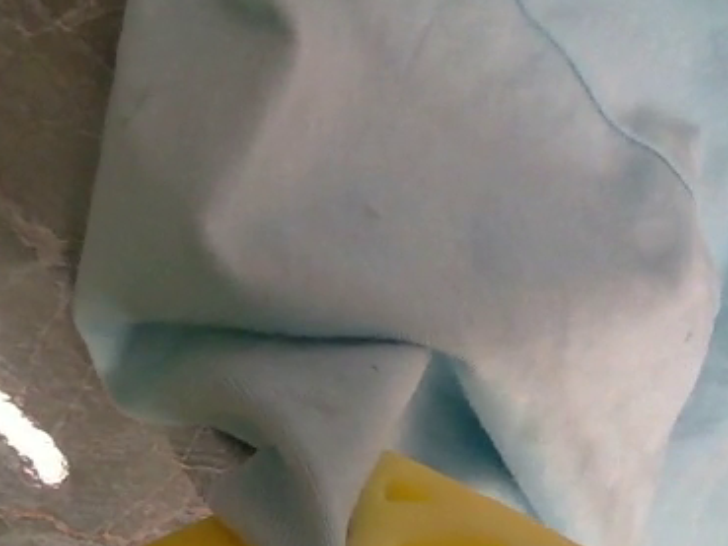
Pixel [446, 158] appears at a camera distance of 0.135 meters.
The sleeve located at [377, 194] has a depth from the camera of 0.130 meters.
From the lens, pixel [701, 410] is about 0.211 meters away.
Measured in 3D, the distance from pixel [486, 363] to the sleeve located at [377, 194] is 0.039 meters.
